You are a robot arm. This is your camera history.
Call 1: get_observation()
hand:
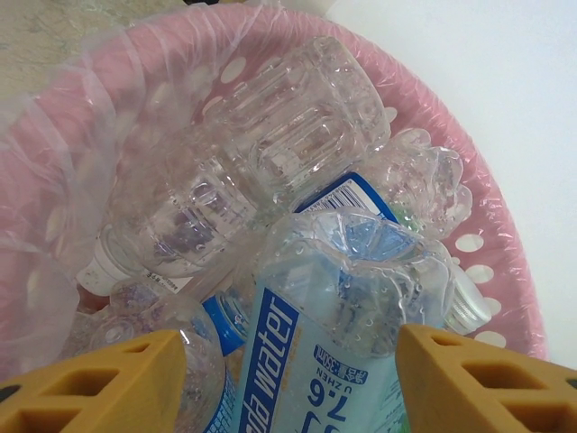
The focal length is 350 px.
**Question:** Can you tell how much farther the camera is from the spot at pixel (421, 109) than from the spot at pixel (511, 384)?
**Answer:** 14.9 centimetres farther.

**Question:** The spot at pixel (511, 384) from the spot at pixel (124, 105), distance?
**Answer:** About 12.2 centimetres apart.

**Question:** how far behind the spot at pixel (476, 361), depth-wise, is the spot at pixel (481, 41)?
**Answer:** By about 28.0 centimetres.

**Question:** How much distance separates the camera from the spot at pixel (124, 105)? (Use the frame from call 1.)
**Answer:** 10.8 centimetres from the camera.

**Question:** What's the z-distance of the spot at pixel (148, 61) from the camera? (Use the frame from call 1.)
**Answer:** Maybe 11.0 centimetres.

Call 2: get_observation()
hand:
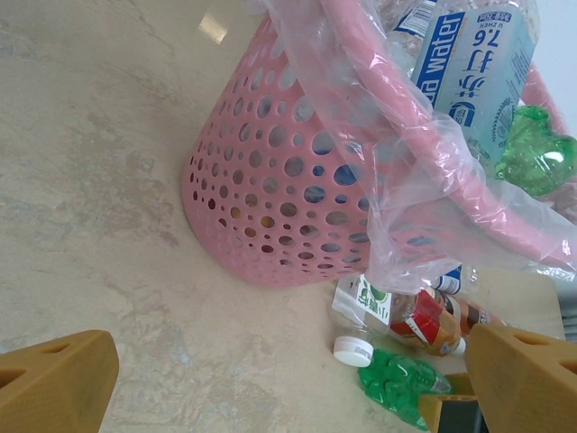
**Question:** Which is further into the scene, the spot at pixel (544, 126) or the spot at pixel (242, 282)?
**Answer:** Farther: the spot at pixel (242, 282)

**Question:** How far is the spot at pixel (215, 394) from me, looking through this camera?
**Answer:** Roughly 30.0 centimetres.

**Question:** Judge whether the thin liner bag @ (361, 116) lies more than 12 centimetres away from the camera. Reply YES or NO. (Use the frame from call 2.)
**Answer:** YES

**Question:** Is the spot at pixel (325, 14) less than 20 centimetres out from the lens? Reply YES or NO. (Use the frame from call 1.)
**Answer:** NO

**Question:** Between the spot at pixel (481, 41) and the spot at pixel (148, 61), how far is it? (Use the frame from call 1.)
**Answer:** Just about 36.3 centimetres.

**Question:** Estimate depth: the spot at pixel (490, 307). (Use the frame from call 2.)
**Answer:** 62.1 centimetres, roughly.

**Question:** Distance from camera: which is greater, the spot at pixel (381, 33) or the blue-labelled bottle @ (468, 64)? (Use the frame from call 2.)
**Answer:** It would be the blue-labelled bottle @ (468, 64).

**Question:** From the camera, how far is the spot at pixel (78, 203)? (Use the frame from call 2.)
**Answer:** That's 29.2 centimetres.

